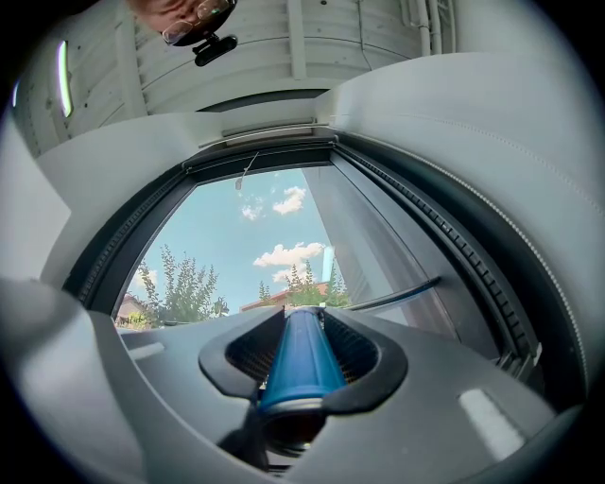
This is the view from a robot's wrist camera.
Point 382,207 has a depth from the camera of 29.4 cm.
The estimated depth of point 353,327 from the camera is 6.4 cm.
Point 353,327 and point 348,139 sit about 60.6 cm from each other.
